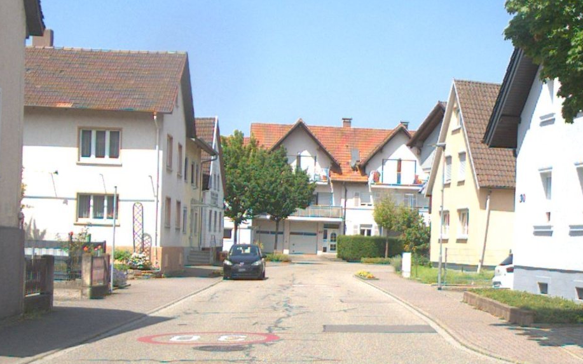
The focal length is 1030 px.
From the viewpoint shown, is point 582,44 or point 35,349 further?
point 35,349

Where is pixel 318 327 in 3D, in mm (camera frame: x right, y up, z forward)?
(522, -2642, 19502)

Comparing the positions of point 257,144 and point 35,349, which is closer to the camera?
point 35,349

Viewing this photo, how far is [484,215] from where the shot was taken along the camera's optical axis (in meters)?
48.1

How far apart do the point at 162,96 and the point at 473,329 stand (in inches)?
1002

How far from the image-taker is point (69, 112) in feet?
137

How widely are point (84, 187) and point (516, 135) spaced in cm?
1955

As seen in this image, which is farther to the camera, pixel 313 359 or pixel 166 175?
pixel 166 175

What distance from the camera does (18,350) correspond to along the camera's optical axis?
15071 millimetres

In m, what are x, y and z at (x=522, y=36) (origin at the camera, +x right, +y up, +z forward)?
(3.53, 2.13, 15.66)

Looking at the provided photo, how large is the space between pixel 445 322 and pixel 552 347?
4.93m

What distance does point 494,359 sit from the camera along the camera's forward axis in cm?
1398

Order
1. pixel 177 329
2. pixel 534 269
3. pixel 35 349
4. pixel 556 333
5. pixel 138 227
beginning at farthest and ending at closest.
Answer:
pixel 138 227 → pixel 534 269 → pixel 177 329 → pixel 556 333 → pixel 35 349

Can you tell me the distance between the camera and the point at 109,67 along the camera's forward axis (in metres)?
44.4

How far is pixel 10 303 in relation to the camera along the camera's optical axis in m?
18.8

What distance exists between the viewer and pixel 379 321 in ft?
68.8

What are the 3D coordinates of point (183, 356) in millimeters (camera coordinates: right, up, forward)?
(-1519, -2351, 14473)

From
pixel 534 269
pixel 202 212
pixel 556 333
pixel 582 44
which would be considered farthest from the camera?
pixel 202 212

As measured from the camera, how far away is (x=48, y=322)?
64.0ft

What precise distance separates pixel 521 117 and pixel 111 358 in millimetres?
16686

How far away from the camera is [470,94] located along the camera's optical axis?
171 feet

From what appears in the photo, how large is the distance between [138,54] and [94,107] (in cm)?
520

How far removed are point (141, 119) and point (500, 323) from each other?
24.5m
